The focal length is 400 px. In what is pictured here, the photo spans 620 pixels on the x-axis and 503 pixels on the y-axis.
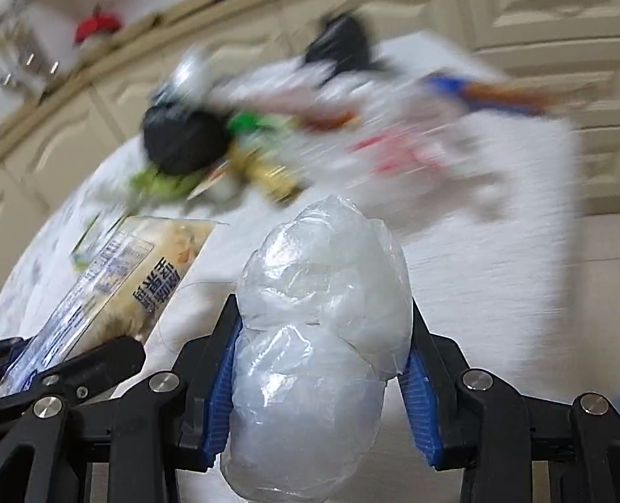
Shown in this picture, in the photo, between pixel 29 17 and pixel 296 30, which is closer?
pixel 296 30

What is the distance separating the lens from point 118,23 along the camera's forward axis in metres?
1.474

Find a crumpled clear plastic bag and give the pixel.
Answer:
(319,360)

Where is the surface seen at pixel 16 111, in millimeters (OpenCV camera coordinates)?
(-1205, -525, 1250)

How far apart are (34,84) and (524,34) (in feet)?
5.891

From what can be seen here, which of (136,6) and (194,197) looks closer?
(194,197)

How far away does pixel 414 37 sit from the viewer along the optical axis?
36.3 centimetres

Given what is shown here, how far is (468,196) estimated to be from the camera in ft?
0.659

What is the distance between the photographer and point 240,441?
9.0cm

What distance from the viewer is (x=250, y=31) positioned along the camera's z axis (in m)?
0.834

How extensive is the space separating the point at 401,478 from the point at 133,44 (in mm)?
1224

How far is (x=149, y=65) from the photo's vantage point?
1004mm

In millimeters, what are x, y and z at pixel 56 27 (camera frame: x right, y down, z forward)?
(-1183, -985, 1369)

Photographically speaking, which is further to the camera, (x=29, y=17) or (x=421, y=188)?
(x=29, y=17)

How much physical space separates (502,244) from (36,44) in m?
1.934

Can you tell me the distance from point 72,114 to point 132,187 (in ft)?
3.452

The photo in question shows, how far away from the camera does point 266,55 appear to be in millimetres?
875

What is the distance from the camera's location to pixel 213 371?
8.8 cm
